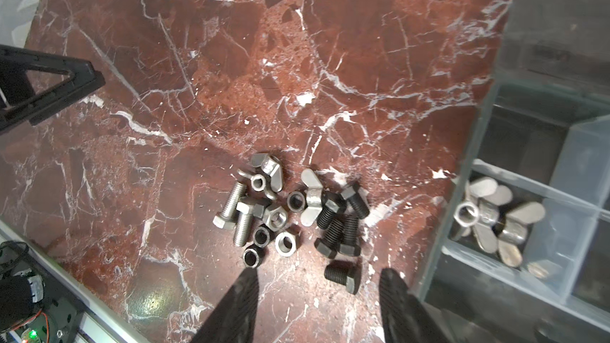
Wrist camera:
How should I move, left or right, to get my gripper in line with the silver nut at (285, 242)?
left
